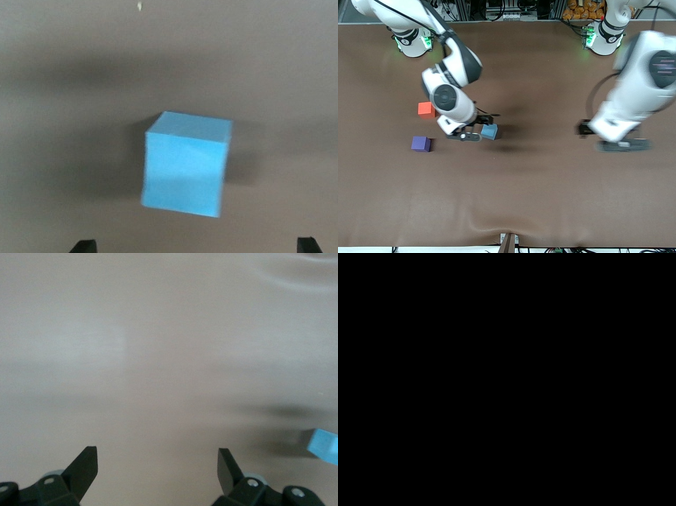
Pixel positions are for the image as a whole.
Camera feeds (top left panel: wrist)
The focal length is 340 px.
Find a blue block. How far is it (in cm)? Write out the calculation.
Location: (186, 163)
Edge pixels: (144, 157), (224, 168)
Apparent size = √((224 - 144)² + (168 - 157)²) = 81 px
Actual size ≈ 5.6 cm
Depth = focal length × actual size / apparent size = 340 × 5.6 / 81 = 23.5 cm
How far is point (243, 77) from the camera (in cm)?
28.3
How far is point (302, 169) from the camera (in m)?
0.306
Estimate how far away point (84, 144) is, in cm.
31.1
